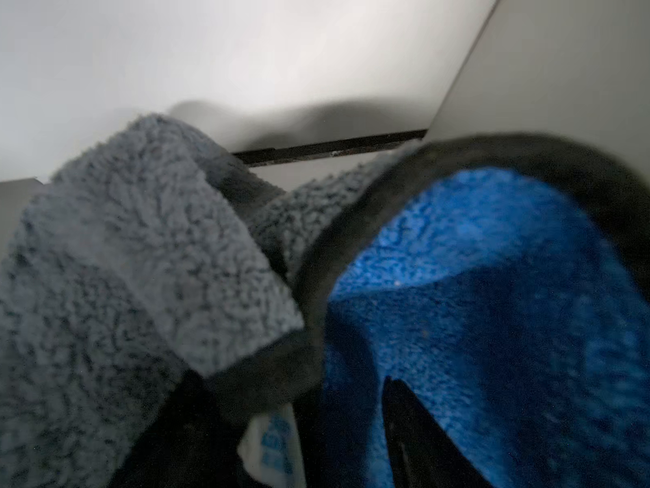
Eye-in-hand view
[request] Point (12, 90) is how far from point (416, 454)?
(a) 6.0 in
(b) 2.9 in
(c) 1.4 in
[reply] a
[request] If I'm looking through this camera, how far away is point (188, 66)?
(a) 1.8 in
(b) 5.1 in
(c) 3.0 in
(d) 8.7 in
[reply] c
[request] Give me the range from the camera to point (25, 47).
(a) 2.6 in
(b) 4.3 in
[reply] a
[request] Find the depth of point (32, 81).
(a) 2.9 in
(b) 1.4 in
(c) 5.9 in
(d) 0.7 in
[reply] a
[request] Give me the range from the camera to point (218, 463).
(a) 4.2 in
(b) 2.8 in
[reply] b
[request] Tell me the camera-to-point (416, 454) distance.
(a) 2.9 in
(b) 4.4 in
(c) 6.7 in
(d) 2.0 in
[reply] a
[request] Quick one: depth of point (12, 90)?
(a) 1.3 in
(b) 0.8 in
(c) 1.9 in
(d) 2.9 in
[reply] d
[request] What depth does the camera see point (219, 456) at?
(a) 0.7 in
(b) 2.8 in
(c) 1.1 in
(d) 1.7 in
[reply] b
